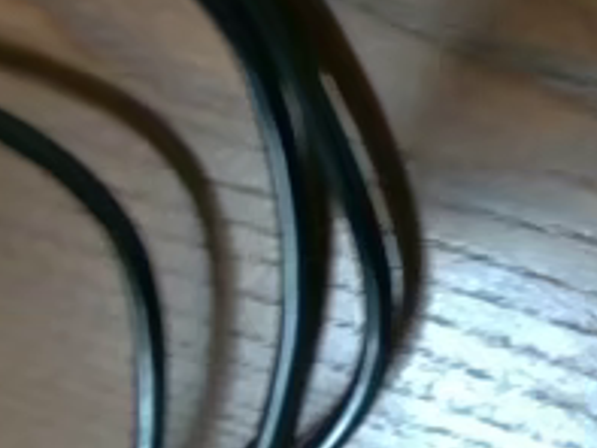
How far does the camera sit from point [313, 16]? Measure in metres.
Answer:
Approx. 0.122 metres.
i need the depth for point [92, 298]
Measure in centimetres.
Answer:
Approx. 15.5 centimetres.
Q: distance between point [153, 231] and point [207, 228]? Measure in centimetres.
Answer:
Approx. 0.9 centimetres.
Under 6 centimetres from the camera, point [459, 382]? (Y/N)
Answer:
N.
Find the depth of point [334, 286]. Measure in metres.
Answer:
Approx. 0.134 metres.
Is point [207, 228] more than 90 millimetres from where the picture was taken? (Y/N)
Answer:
Y.
